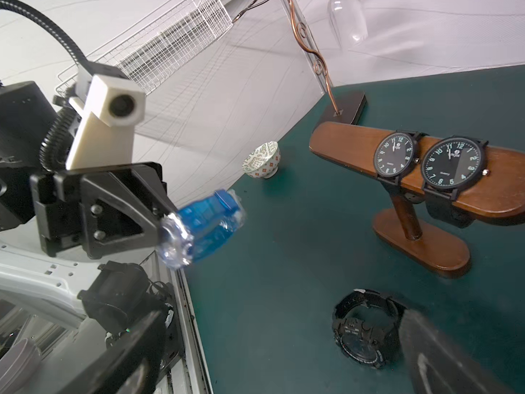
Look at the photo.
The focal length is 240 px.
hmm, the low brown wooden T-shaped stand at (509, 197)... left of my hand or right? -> right
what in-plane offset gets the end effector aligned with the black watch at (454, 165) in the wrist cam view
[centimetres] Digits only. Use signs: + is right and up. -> (12.3, 2.3)
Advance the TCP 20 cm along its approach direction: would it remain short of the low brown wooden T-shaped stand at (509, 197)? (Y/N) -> N.
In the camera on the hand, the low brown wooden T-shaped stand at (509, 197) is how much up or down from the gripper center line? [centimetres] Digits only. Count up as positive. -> 1.6
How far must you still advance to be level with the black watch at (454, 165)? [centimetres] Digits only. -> 10.2
